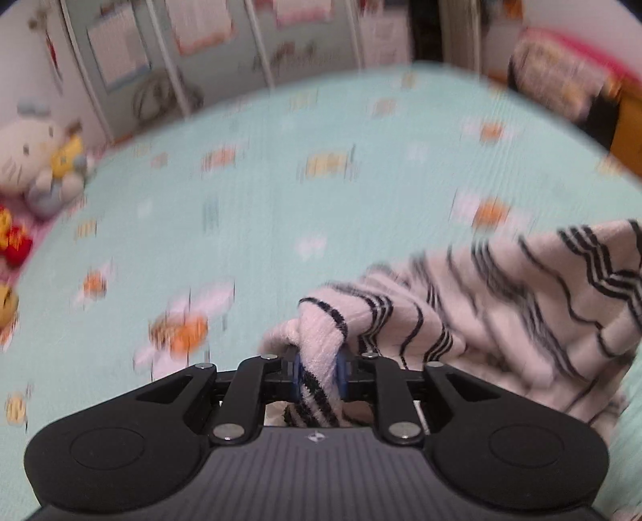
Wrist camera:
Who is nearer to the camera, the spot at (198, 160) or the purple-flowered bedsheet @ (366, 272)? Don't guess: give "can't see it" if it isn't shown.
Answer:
can't see it
